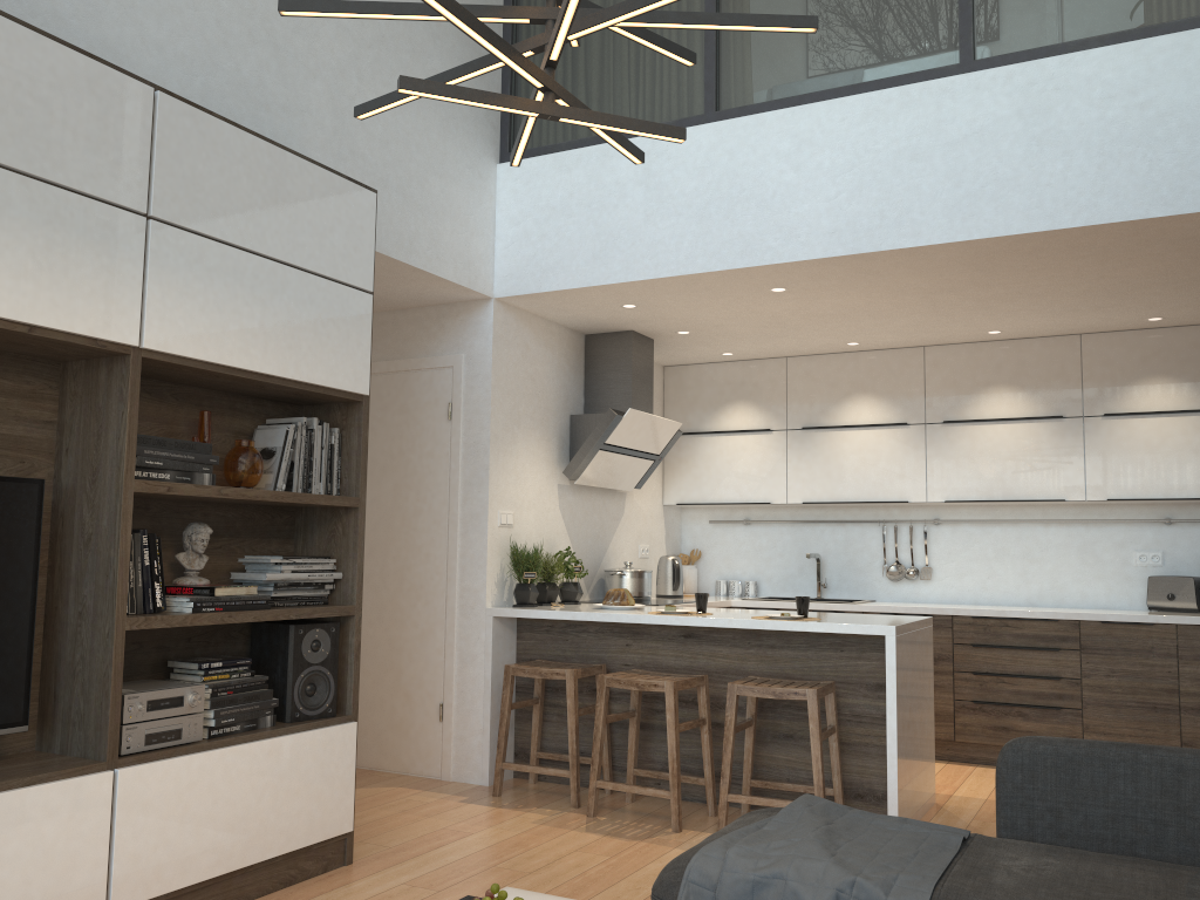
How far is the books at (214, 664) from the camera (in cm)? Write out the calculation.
Edges: (167, 663), (251, 663)
True size ≈ 28.0 cm
Apparent size = 251 − 167 = 84 px
Focal length ≈ 1040 px
Depth = focal length × true size / apparent size = 1040 × 28.0 / 84 = 346.7 cm
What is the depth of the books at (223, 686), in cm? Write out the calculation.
Edges: (188, 683), (269, 687)
True size ≈ 26.8 cm
Apparent size = √((269 − 188)² + (687 − 683)²) = 81 px
Depth = focal length × true size / apparent size = 1040 × 26.8 / 81 = 344.1 cm
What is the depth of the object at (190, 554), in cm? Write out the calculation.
Edges: (195, 522), (191, 585)
True size ≈ 21.0 cm
Apparent size = √((195 − 191)² + (585 − 522)²) = 63 px
Depth = focal length × true size / apparent size = 1040 × 21.0 / 63 = 346.7 cm
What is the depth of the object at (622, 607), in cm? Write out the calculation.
Edges: (593, 607), (645, 607)
True size ≈ 26.0 cm
Apparent size = 645 − 593 = 52 px
Depth = focal length × true size / apparent size = 1040 × 26.0 / 52 = 520.0 cm
